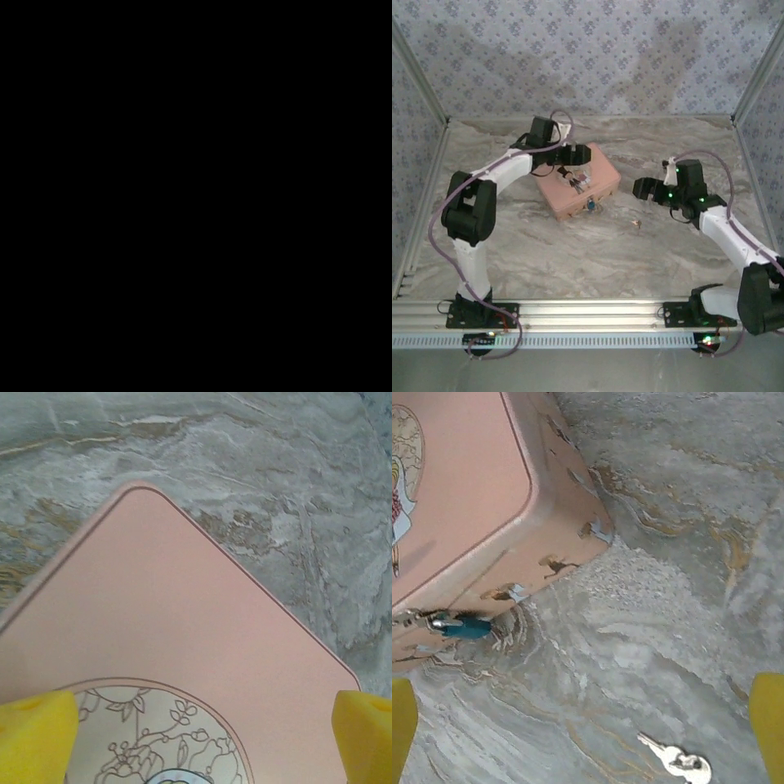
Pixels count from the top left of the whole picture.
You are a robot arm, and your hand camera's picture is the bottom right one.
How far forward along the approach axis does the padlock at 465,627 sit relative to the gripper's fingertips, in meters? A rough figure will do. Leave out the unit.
0.14
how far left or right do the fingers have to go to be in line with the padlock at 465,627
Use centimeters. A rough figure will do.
left 8
